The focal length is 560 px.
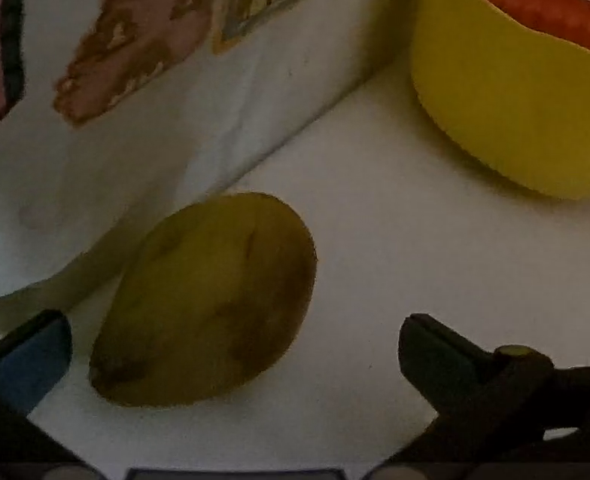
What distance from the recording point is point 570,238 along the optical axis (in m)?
0.29

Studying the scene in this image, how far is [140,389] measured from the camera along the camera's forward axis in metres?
0.13

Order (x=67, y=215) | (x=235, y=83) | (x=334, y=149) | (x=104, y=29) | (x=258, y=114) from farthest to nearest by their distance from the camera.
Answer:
(x=334, y=149) → (x=258, y=114) → (x=235, y=83) → (x=67, y=215) → (x=104, y=29)

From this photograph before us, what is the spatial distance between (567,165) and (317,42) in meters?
0.15

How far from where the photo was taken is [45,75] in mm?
89

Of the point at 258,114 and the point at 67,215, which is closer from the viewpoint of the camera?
the point at 67,215

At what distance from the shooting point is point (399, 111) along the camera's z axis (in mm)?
331

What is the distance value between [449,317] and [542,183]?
0.381 ft

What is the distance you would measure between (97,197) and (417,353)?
3.49 inches

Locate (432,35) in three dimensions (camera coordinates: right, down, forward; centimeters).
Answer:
(7.6, -10.7, 28.0)

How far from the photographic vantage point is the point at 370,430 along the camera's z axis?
0.561 ft

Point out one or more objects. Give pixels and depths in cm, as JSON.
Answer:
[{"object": "yellow plastic bowl", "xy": [531, 105], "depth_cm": 25.0}, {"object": "white table", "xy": [418, 233], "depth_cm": 25.2}, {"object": "large yellow-green oval mango-like fruit", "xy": [203, 302], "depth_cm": 13.3}]

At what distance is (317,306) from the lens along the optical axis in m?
0.20

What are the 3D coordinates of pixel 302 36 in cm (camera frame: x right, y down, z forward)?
(0.4, -7.9, 20.9)

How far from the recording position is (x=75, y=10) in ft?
0.28

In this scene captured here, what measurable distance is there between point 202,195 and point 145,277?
0.244 feet

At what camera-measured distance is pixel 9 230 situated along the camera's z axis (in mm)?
102

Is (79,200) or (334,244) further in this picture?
(334,244)
